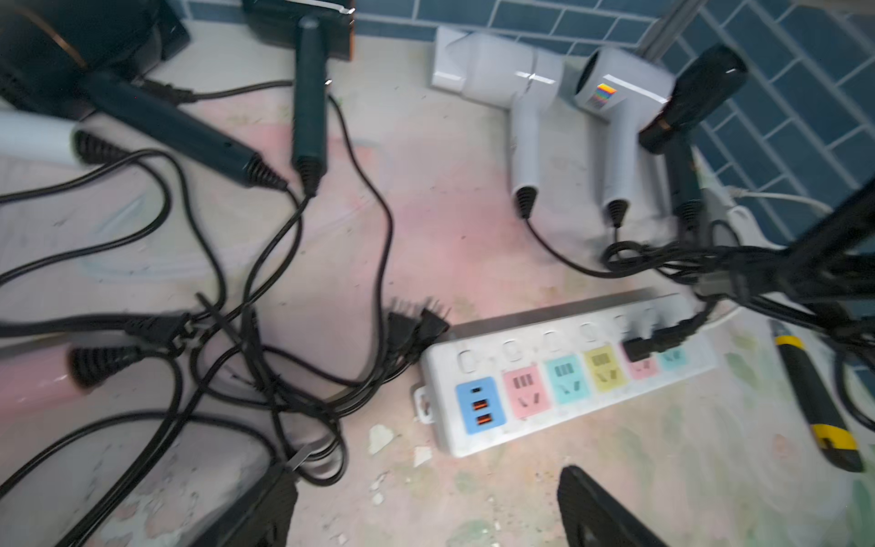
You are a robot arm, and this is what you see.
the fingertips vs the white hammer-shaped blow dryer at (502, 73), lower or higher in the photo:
lower
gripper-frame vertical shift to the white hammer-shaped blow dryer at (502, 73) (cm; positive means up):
14.3
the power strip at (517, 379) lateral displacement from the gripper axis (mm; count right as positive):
72
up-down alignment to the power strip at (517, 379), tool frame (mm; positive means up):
-79
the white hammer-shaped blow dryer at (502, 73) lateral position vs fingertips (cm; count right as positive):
9.0
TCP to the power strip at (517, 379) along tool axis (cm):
12.6
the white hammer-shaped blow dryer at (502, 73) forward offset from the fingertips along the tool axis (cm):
37.4
